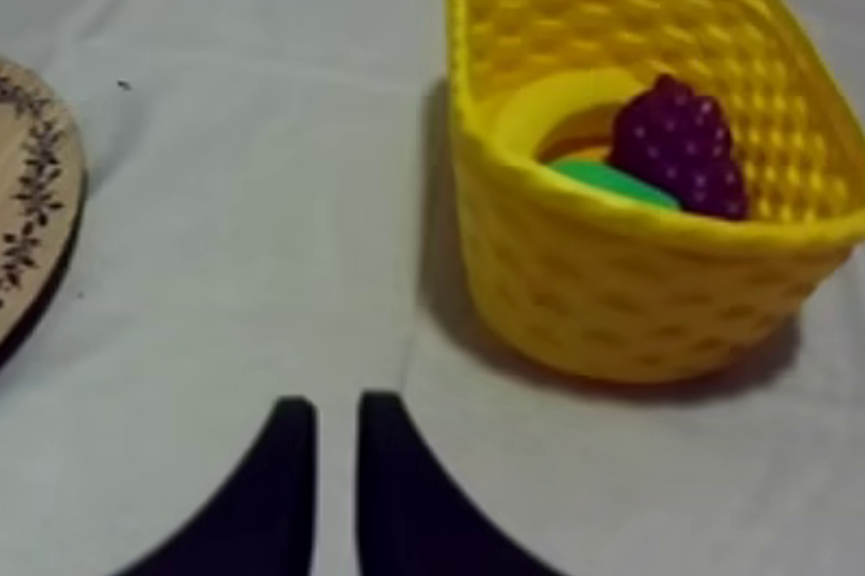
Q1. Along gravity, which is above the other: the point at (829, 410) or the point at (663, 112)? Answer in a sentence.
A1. Of the point at (829, 410) and the point at (663, 112), the point at (663, 112) is higher.

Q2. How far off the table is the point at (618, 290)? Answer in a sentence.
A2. Measured up from the table, the point at (618, 290) is at 6.6 centimetres.

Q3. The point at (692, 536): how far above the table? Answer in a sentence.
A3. The point at (692, 536) is 0.0 centimetres above the table.

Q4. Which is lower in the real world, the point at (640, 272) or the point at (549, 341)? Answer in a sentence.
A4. The one that's lower is the point at (549, 341).

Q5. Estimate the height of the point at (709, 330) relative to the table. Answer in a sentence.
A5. Relative to the table, the height of the point at (709, 330) is 4.7 centimetres.

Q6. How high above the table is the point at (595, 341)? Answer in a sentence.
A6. Measured up from the table, the point at (595, 341) is at 3.3 centimetres.

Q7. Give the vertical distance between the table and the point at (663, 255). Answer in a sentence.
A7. The point at (663, 255) is 8.8 centimetres above the table.

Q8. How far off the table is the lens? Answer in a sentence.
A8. The lens's height over the table is 26.9 centimetres.

